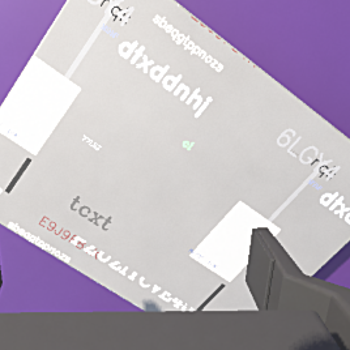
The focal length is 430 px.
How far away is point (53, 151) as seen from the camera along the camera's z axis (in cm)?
22.6

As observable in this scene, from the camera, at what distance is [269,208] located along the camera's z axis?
0.253 m

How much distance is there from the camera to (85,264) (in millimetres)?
253

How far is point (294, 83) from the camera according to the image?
24.8 cm

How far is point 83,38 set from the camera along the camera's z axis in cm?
20.6

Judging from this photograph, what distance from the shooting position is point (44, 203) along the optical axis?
9.28 inches
